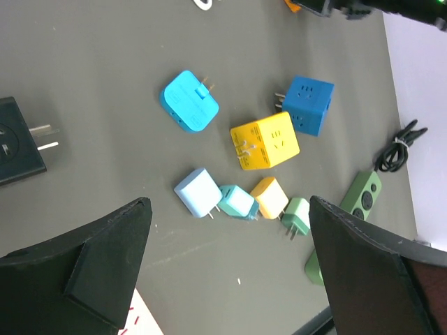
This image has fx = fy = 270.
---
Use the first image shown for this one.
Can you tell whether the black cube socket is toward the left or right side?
Left.
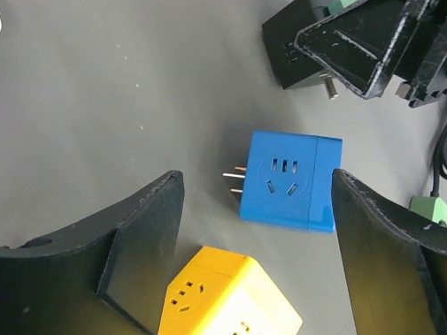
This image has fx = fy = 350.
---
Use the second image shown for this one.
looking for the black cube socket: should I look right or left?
Right.
